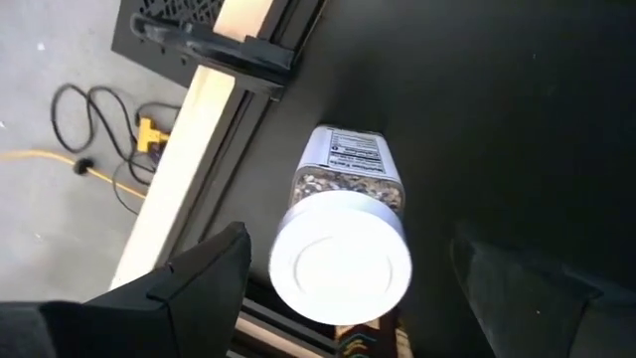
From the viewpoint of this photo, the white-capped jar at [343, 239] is 9.1 centimetres away.
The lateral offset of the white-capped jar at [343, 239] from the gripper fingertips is 0.4 centimetres to the left.
